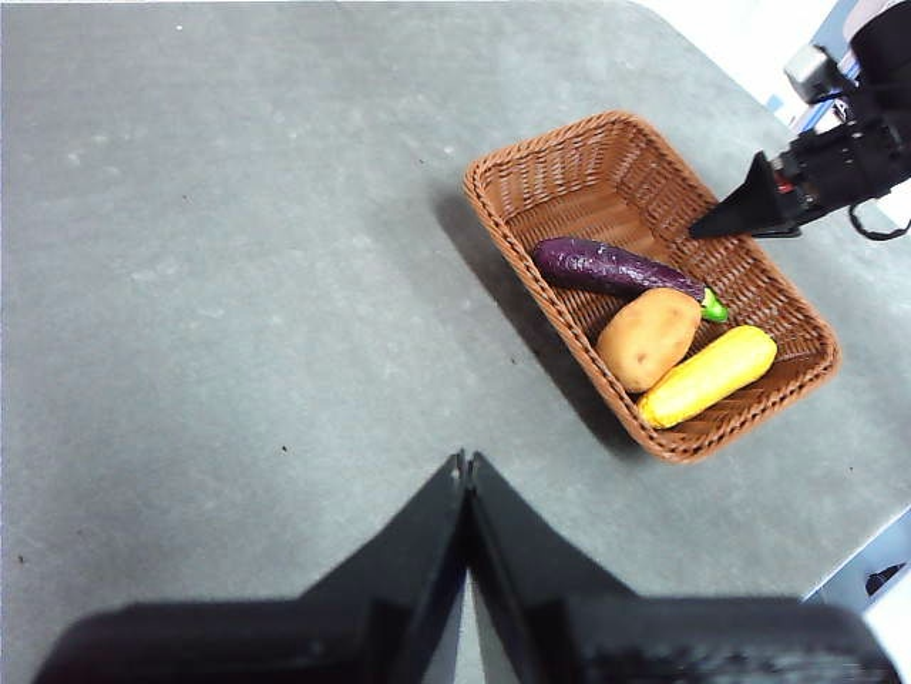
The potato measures 2.3 inches across.
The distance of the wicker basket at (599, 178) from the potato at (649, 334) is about 8.8 inches.
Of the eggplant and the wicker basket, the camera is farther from the wicker basket.
